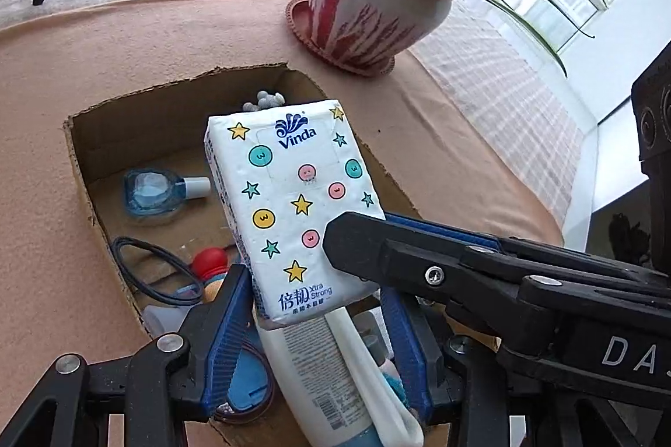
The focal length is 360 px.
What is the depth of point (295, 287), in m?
0.11
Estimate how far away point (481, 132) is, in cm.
48.1
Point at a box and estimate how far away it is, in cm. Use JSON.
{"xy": [156, 125], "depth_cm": 20.6}
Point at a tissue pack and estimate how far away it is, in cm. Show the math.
Pixel: (288, 167)
Endpoints: (270, 109), (334, 308)
Span in pixels = √((334 − 270)² + (308 − 109)²) = 209 px
Physical span ≈ 6.9 cm
Distance from the camera = focal length × physical span / span in pixels = 360 × 6.9 / 209 = 11.9 cm
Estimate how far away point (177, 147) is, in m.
0.24
